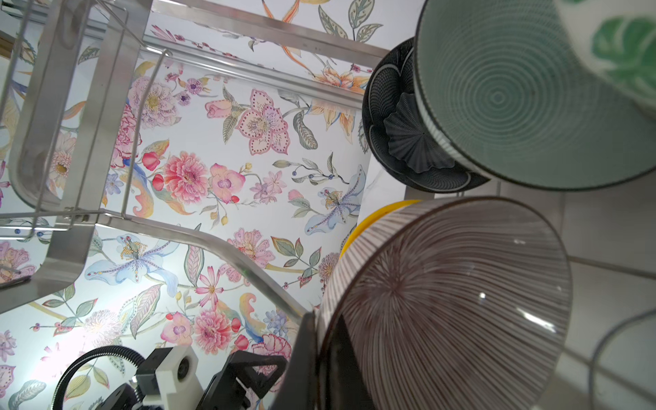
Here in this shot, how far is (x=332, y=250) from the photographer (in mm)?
674

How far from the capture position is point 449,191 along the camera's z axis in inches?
6.34

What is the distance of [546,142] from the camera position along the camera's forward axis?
10.9 centimetres

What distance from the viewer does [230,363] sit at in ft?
0.996

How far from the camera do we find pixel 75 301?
1.994ft

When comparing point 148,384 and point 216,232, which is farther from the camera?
point 216,232

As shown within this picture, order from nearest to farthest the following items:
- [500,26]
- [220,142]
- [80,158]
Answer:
[500,26] < [80,158] < [220,142]

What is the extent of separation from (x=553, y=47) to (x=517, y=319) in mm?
131

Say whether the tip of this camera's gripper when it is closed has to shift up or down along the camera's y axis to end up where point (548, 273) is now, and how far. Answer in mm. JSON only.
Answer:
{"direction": "up", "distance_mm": 18}

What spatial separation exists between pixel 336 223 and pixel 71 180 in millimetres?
556

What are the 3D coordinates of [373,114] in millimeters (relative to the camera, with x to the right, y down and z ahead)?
(45, -61, 189)

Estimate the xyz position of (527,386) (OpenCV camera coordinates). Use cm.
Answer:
(9.6, 8.4, 10.6)

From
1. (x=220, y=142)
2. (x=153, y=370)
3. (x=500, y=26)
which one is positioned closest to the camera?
(x=500, y=26)

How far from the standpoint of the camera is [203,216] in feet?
2.078

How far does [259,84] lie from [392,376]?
0.666m

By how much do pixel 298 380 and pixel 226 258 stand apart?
167 millimetres

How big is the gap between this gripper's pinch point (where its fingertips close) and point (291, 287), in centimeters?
61.2

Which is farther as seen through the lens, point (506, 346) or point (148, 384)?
point (148, 384)

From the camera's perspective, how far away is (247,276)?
20.7cm

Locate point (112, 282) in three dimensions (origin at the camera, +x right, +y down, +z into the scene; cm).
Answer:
(-55.6, 22.3, 61.5)

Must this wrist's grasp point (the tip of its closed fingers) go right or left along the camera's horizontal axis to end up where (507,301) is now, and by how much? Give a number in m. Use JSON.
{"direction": "right", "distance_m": 0.095}

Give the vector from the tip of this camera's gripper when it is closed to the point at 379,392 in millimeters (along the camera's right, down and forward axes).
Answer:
(30, 40, 16)

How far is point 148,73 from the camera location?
0.603 meters

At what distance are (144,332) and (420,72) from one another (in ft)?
2.786

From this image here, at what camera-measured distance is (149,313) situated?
62.8cm

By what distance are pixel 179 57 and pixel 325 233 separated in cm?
58.4

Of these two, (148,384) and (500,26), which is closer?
(500,26)
